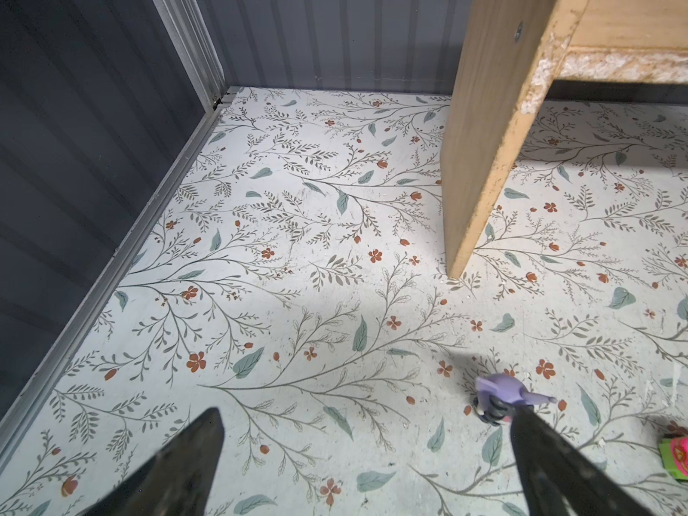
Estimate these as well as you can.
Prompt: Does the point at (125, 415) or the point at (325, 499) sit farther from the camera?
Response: point at (125, 415)

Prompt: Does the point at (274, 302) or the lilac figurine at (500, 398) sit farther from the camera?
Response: point at (274, 302)

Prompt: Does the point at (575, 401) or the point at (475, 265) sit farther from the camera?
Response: point at (475, 265)

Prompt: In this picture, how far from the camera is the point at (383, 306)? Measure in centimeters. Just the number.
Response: 30.3

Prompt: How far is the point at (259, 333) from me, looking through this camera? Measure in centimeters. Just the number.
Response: 30.1

